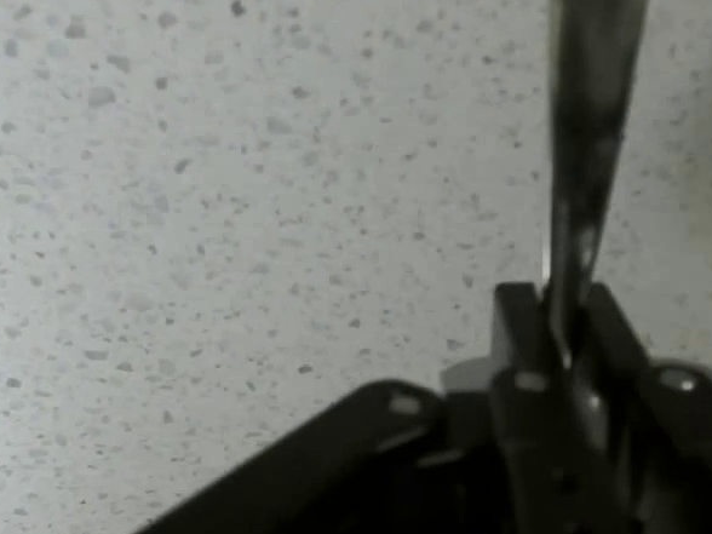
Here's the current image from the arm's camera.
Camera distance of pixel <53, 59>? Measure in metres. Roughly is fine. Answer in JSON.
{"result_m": 0.18}
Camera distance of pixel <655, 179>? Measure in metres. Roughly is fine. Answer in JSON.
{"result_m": 0.21}
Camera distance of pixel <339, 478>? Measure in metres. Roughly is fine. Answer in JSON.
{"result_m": 0.10}
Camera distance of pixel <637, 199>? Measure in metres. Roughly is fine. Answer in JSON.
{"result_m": 0.22}
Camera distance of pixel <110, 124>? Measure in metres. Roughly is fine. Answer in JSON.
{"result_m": 0.19}
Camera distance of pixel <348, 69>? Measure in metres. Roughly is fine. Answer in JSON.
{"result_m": 0.19}
